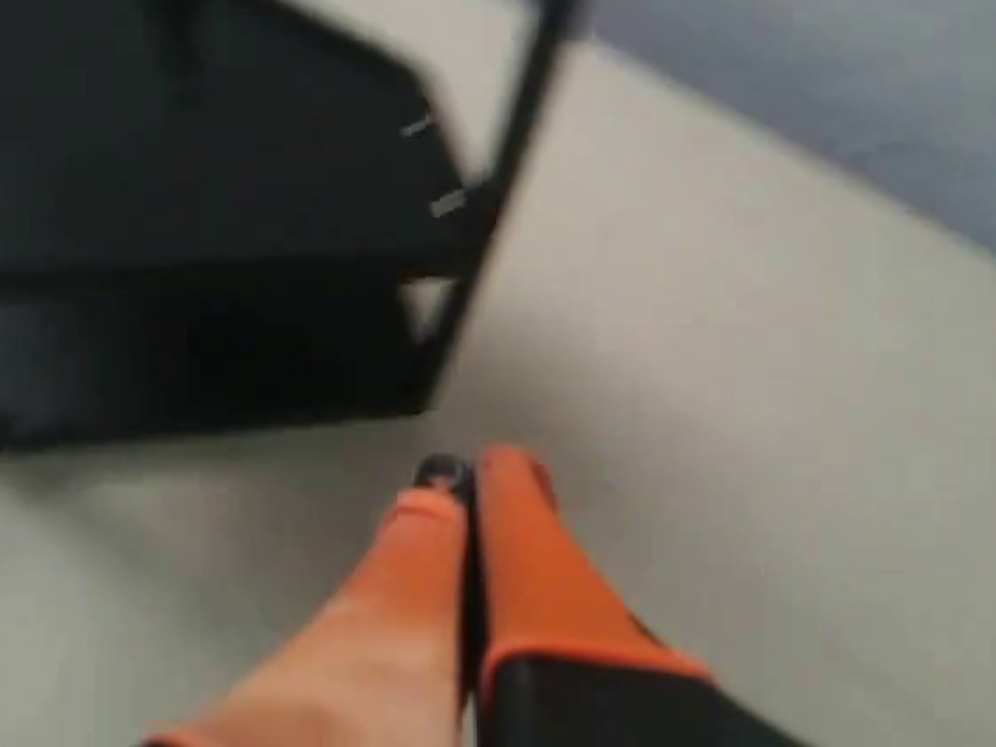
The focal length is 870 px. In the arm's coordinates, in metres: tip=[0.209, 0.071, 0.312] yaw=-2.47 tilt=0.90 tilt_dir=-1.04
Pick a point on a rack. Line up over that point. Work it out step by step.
Rack: at (182, 165)
Going straight down, the gripper lands at: (326, 717)
Offset right in the image ≈ -0.082 m
Offset up in the image ≈ 0.176 m
Image right, in the arm's axes = (cos(yaw), sin(yaw)) = (cos(-2.47), sin(-2.47)) = (-0.783, -0.622)
Image up, in the arm's axes = (-sin(yaw), cos(yaw)) = (0.622, -0.783)
Move = offset right × image right + offset up × image up = -0.082 × (-0.783, -0.622) + 0.176 × (0.622, -0.783) = (0.174, -0.087) m
Target = tip + move = (0.209, 0.071) + (0.174, -0.087) = (0.383, -0.016) m
Length of the move = √(0.174² + (-0.087)²) = 0.195 m
Already lined up (within 0.02 m)? 0.195 ≥ 0.02, so no
